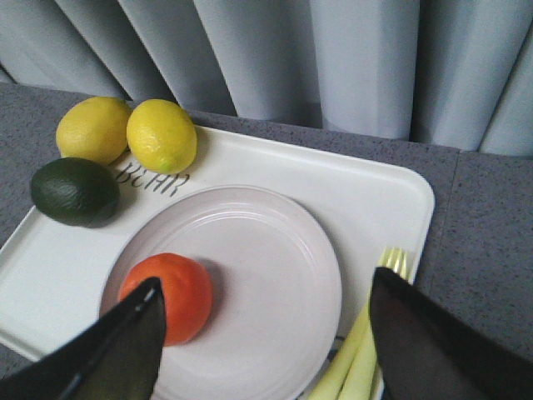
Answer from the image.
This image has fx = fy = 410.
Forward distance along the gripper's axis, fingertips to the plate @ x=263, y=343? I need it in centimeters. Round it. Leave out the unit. 15
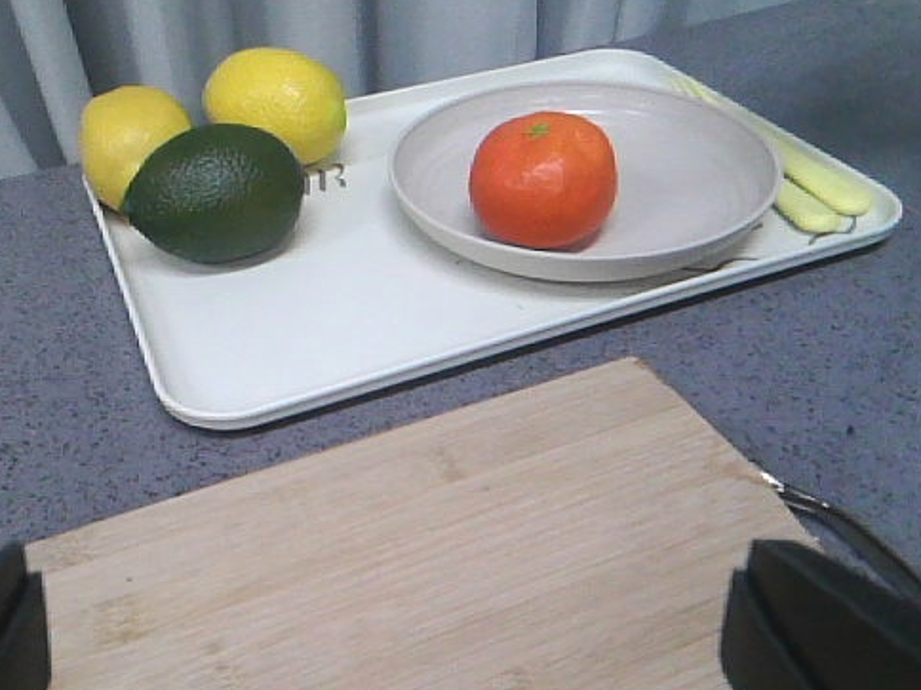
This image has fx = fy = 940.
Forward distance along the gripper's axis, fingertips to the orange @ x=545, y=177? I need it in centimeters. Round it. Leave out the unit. 34
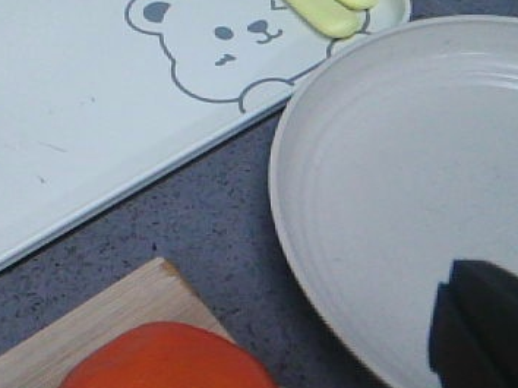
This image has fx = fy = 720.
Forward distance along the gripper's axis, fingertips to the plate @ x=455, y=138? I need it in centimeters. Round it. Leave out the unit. 20
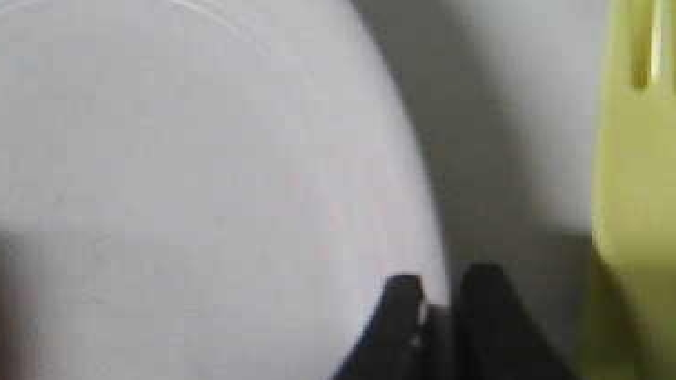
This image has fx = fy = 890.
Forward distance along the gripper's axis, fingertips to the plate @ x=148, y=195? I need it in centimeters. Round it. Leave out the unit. 4
